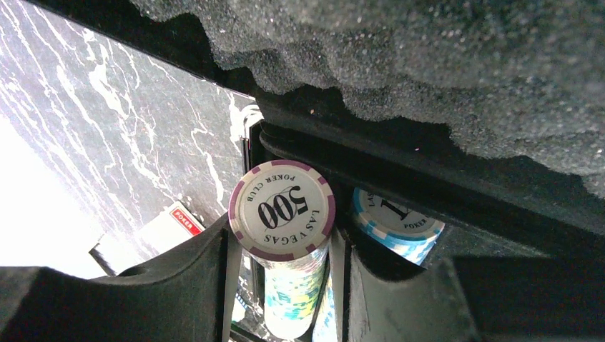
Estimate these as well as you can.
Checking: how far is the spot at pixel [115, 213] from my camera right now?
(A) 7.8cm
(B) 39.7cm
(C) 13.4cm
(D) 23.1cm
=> (B)
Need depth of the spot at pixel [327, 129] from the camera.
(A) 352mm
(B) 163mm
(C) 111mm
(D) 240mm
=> (C)
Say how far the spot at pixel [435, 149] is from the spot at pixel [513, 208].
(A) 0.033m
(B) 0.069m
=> (A)
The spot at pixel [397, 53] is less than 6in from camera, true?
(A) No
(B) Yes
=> (B)
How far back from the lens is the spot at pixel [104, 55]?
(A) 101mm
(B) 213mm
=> (B)
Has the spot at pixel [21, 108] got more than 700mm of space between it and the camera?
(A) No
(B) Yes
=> (A)
